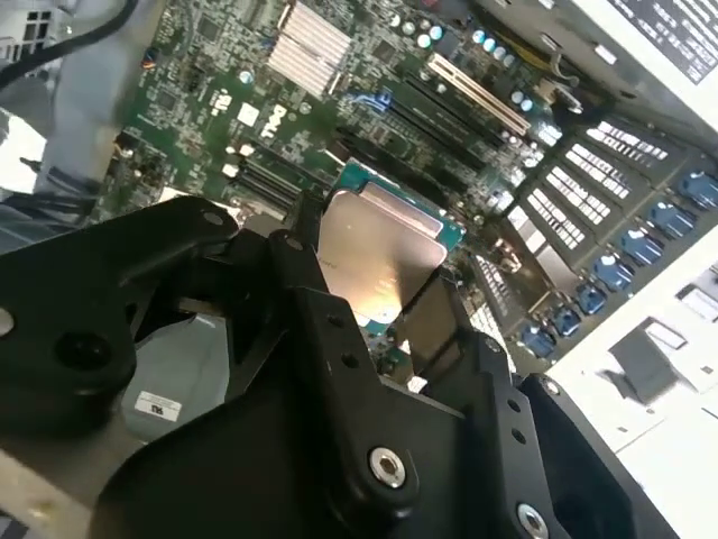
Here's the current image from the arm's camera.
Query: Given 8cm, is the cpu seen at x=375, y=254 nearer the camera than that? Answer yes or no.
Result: no
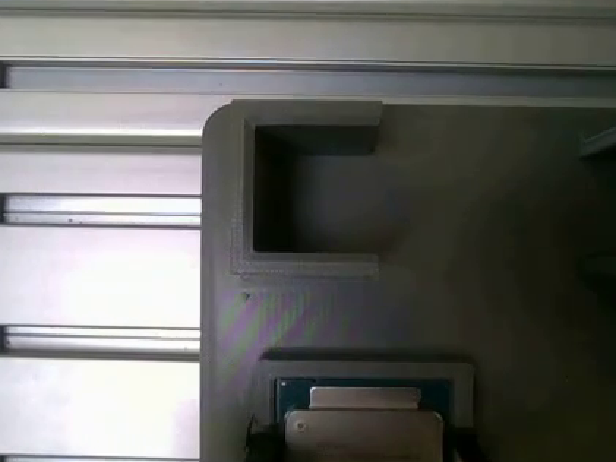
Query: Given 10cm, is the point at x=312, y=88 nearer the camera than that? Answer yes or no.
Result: no
